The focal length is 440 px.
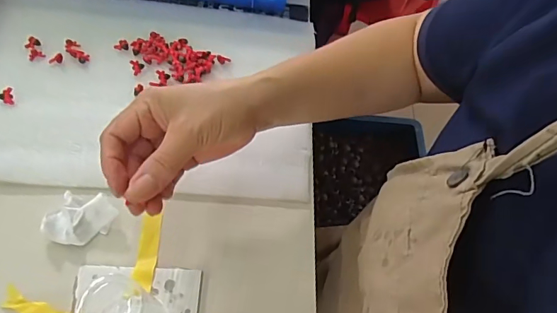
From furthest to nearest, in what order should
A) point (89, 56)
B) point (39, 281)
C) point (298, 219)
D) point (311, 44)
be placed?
point (311, 44) → point (89, 56) → point (298, 219) → point (39, 281)

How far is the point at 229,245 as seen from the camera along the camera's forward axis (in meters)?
0.36

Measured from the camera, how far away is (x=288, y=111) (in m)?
0.35

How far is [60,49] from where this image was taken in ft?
1.50

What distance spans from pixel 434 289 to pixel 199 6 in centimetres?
44.6

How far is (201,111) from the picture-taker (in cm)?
30.0

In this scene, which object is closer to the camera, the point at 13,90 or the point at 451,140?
the point at 451,140

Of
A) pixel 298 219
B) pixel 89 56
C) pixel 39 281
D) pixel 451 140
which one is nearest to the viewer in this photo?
pixel 451 140

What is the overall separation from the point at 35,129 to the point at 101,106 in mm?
62

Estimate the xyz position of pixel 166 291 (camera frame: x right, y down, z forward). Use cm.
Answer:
(-8.4, 10.2, 32.8)

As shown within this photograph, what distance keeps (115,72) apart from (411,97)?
0.30m

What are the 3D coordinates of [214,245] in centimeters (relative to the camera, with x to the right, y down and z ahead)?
(-5.2, 7.3, 35.7)

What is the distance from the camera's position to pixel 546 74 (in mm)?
223

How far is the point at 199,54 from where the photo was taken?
1.525ft

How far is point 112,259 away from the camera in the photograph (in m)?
0.34

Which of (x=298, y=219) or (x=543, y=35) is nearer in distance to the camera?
(x=543, y=35)

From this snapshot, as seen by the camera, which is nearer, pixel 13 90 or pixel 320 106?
pixel 320 106

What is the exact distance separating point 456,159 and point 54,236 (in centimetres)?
29.6

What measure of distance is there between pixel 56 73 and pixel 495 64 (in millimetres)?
401

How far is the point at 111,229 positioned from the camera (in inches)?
13.93

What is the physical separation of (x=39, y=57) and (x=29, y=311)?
0.26 m

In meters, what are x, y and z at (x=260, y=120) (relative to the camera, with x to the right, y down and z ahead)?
(-0.014, -0.028, 0.335)

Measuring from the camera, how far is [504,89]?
0.790 feet
